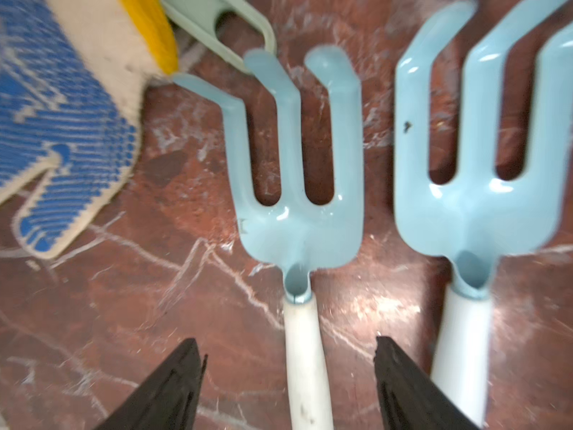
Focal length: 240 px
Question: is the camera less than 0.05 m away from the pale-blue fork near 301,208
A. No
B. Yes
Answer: A.

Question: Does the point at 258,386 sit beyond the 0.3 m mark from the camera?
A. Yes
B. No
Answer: B.

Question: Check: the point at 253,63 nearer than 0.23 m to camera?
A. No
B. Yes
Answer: B.

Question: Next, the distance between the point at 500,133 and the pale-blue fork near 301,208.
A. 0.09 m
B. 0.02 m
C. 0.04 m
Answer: A.

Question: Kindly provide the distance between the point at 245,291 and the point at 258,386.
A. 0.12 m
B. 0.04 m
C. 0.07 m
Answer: C.

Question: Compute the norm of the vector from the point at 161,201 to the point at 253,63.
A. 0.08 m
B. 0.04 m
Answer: A.

